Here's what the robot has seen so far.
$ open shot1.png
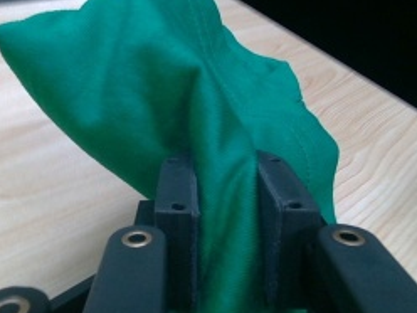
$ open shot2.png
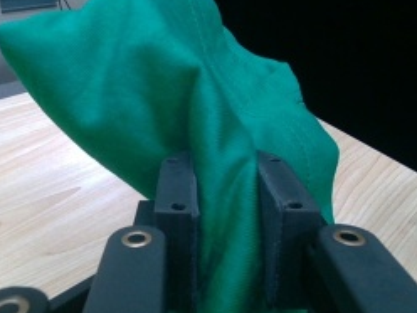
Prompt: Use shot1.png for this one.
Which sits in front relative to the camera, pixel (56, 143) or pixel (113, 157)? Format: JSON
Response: {"result": "pixel (113, 157)"}

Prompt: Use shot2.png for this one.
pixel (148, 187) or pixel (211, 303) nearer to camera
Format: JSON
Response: {"result": "pixel (211, 303)"}

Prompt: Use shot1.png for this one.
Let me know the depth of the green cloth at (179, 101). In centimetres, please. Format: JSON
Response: {"result_cm": 10.3}

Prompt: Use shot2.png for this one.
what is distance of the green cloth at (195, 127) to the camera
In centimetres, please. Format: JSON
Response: {"result_cm": 9.9}

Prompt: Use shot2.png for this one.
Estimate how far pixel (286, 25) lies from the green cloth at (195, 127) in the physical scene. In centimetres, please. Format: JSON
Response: {"result_cm": 126.4}

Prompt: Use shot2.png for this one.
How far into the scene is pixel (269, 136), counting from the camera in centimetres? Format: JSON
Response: {"result_cm": 11.5}

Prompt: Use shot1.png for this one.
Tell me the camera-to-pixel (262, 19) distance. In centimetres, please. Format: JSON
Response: {"result_cm": 46.7}

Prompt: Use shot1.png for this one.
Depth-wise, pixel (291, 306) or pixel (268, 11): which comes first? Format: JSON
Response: {"result": "pixel (291, 306)"}

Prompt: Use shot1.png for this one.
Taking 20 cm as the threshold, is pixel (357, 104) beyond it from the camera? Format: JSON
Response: {"result": true}

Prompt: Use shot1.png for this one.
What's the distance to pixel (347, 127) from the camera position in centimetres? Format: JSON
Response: {"result_cm": 33.2}

